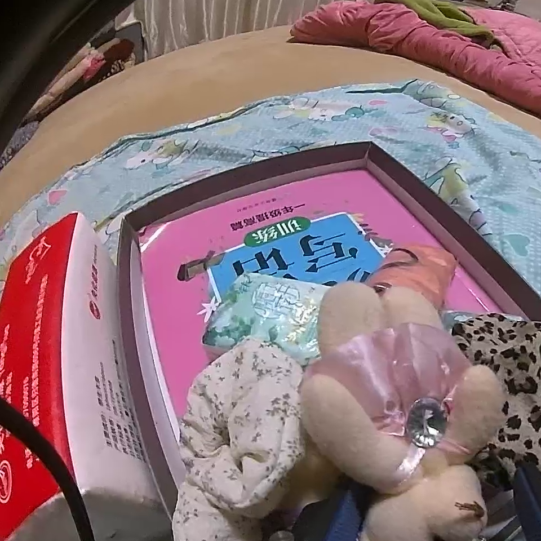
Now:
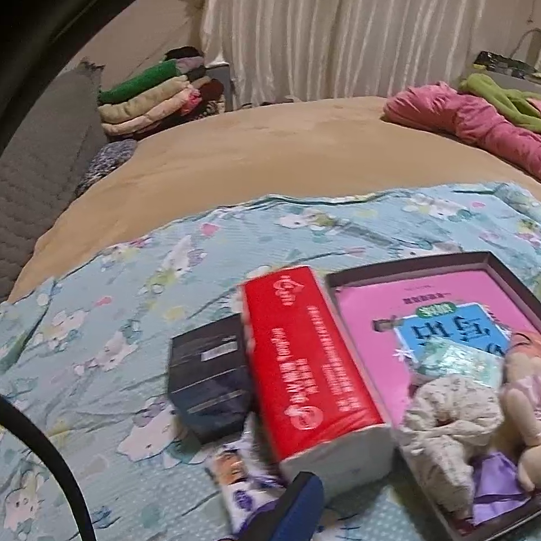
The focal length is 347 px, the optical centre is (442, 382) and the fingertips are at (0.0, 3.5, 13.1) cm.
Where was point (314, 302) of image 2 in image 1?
[50, 268]
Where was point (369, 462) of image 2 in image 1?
[122, 523]
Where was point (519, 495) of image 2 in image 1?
out of view
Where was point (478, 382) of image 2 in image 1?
[286, 352]
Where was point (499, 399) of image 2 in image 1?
[298, 400]
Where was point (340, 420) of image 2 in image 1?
[27, 485]
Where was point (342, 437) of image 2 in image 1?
[32, 517]
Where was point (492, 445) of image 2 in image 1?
[302, 496]
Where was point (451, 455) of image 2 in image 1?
[192, 539]
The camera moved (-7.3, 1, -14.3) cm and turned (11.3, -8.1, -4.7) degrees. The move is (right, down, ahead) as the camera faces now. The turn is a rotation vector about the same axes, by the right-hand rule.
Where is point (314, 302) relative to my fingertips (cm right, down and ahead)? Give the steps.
Match in image 1: (50, 268)
Lens distortion: too large to triangulate
Depth ≈ 25.5 cm
Right of the camera ≈ -10.1 cm
Down from the camera ≈ -6.3 cm
From the fingertips = (right, down, depth) − fingertips = (-10.1, -6.3, 25.5) − (0.0, 3.5, 13.1) = (-10.1, -9.8, 12.4) cm
Would the fingertips close on that exact spot? no
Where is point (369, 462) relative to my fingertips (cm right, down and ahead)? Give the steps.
Match in image 1: (122, 523)
Lens distortion: too large to triangulate
Depth ≈ 23.4 cm
Right of the camera ≈ -5.1 cm
Down from the camera ≈ 5.6 cm
From the fingertips = (right, down, depth) − fingertips = (-5.1, 5.6, 23.4) − (0.0, 3.5, 13.1) = (-5.1, 2.1, 10.3) cm
Would the fingertips close on that exact spot? no
